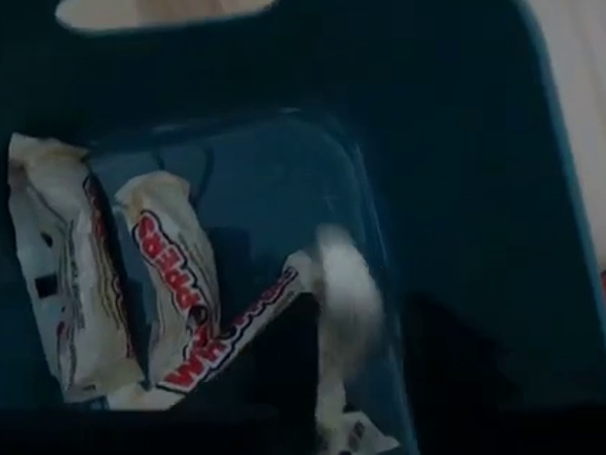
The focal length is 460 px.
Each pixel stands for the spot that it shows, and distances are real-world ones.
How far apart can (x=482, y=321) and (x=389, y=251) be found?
0.044 meters

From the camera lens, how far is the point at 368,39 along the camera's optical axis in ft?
0.402

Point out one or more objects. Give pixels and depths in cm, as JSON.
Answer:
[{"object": "dark teal bin", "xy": [515, 242], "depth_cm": 11.1}]

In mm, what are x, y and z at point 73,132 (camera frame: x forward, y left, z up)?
(139, 69, 28)

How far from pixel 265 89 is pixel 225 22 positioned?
0.131 ft

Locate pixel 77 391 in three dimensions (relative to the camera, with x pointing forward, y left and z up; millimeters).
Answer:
(129, 63, -46)

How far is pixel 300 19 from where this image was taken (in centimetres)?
11.4

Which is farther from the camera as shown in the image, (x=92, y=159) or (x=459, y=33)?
(x=92, y=159)

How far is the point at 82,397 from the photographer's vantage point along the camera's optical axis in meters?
0.131

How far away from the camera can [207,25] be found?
108mm

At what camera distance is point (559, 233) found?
0.100 m

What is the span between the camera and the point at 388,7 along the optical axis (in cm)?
11.0

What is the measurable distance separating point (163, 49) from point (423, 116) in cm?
7.1

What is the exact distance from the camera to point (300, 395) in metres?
0.073

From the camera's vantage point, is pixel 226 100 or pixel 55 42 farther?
pixel 226 100

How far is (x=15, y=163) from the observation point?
0.126 metres

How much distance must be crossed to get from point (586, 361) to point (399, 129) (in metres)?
0.081
